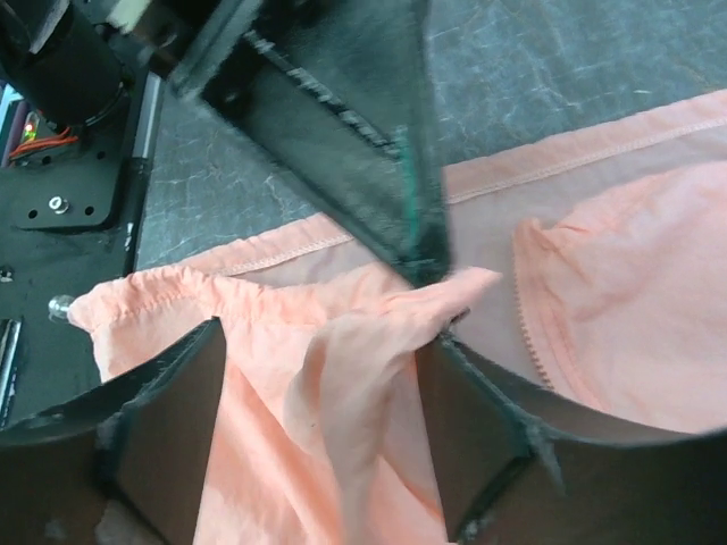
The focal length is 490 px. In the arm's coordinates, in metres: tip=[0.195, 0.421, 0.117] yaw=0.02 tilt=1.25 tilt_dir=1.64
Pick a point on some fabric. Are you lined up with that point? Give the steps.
Fabric: at (662, 286)
Going straight down, the gripper lands at: (352, 379)
Gap right in the picture ≈ 0.149 m
Gap up in the picture ≈ 0.038 m
Picture right, in the arm's axes = (cos(yaw), sin(yaw)) = (cos(0.02), sin(0.02)) = (1.000, 0.020)
Picture up, in the arm's axes = (-sin(yaw), cos(yaw)) = (-0.020, 1.000)
Move = gap right × picture right + gap up × picture up = 0.149 × (1.000, 0.020) + 0.038 × (-0.020, 1.000) = (0.148, 0.041) m
Target = tip + move = (0.195, 0.421) + (0.148, 0.041) = (0.343, 0.462) m
Distance to move = √(0.148² + 0.041²) = 0.154 m
Lined up (within 0.02 m)? 0.154 ≥ 0.02, so no
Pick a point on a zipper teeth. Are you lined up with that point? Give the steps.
Zipper teeth: at (519, 288)
Going straight down, the gripper lands at: (352, 379)
Gap right in the picture ≈ 0.085 m
Gap up in the picture ≈ 0.042 m
Picture right, in the arm's axes = (cos(yaw), sin(yaw)) = (cos(0.02), sin(0.02)) = (1.000, 0.020)
Picture up, in the arm's axes = (-sin(yaw), cos(yaw)) = (-0.020, 1.000)
Move = gap right × picture right + gap up × picture up = 0.085 × (1.000, 0.020) + 0.042 × (-0.020, 1.000) = (0.084, 0.044) m
Target = tip + move = (0.195, 0.421) + (0.084, 0.044) = (0.279, 0.465) m
Distance to move = √(0.084² + 0.044²) = 0.095 m
Lined up (within 0.02 m)? 0.095 ≥ 0.02, so no
